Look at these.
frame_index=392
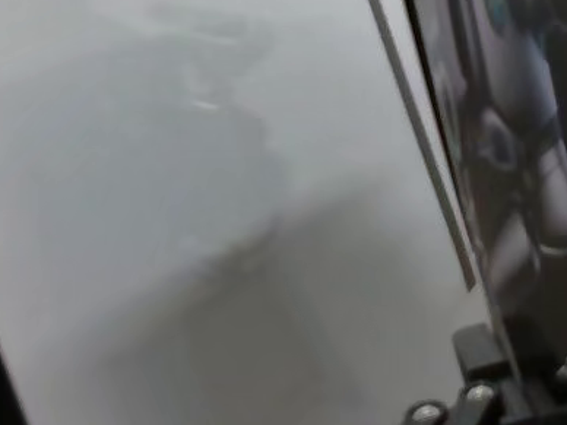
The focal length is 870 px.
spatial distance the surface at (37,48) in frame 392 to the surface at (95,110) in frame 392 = 33 mm
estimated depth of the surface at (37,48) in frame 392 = 341 mm
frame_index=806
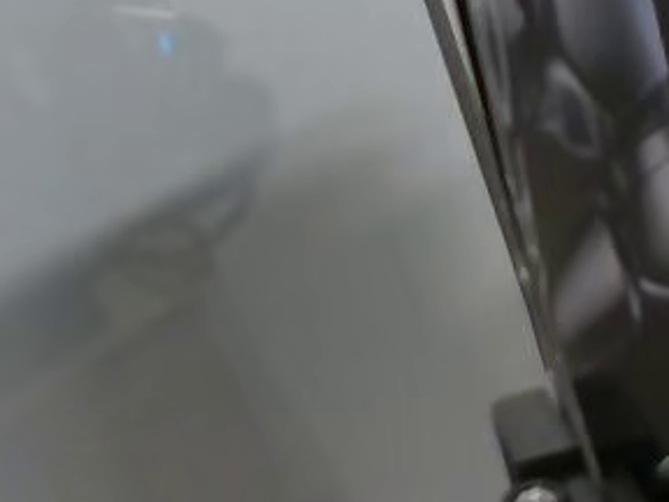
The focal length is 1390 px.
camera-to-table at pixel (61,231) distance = 350 mm
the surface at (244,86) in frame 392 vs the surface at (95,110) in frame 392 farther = the surface at (244,86) in frame 392
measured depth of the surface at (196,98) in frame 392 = 403 mm
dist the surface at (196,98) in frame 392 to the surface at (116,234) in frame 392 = 84 mm
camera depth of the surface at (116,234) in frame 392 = 352 mm
